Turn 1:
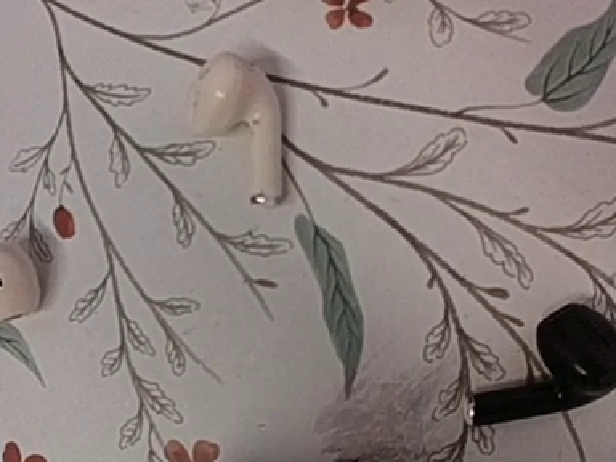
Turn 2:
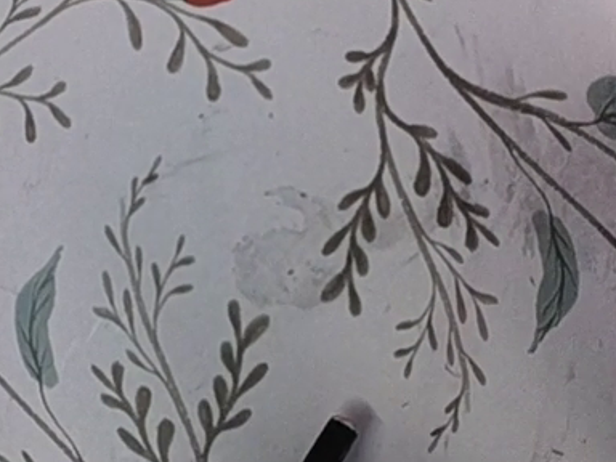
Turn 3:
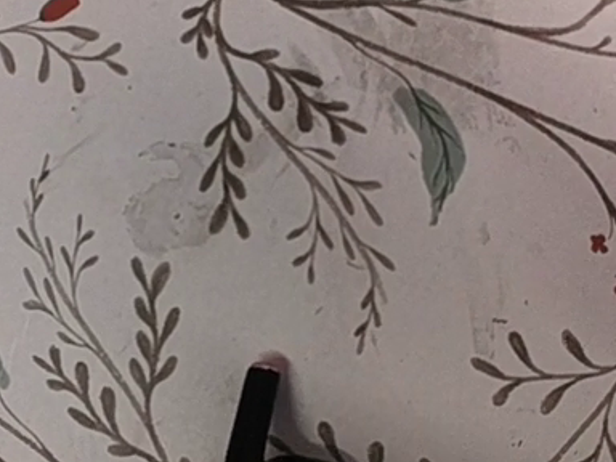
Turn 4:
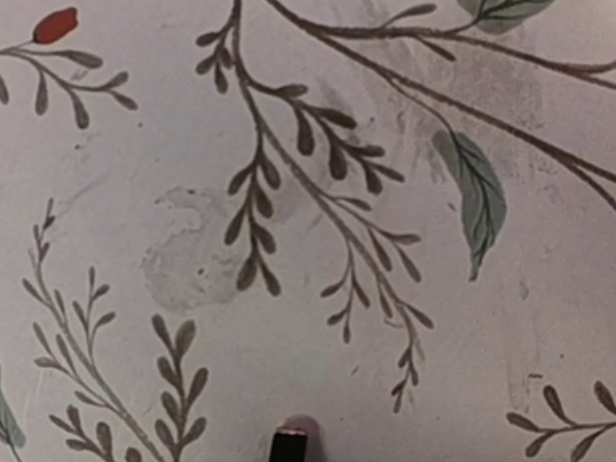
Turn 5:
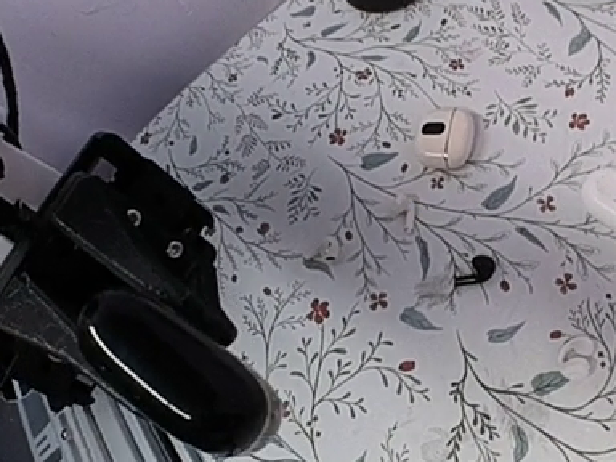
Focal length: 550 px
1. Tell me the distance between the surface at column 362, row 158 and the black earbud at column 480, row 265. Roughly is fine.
15 cm
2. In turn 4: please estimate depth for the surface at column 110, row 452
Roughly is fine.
10 cm
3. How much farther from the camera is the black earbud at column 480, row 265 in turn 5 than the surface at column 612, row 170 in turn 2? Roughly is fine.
26 cm
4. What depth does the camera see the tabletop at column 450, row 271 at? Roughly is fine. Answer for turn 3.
10 cm
